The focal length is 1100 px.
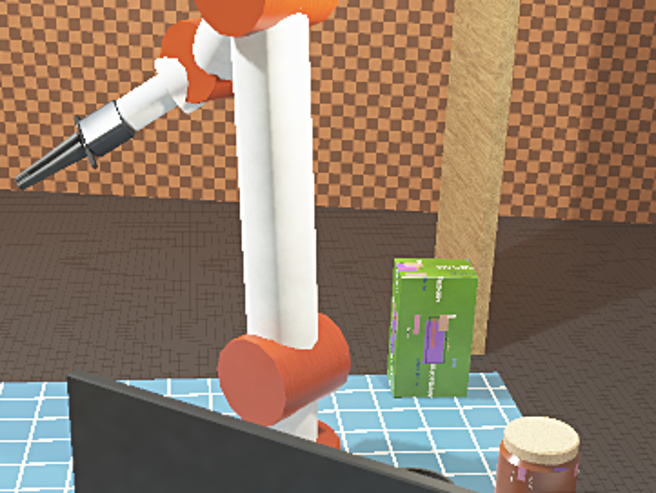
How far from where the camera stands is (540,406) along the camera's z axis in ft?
9.459

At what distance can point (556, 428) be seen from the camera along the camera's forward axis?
3.507 ft

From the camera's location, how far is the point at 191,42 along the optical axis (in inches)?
51.83

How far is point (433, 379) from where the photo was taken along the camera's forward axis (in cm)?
136.9

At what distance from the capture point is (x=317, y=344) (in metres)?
1.148

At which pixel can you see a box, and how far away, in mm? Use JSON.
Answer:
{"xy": [431, 328], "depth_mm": 1344}

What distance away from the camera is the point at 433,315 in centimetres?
133.8

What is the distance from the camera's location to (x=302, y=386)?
3.682ft

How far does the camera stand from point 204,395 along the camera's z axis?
4.475ft
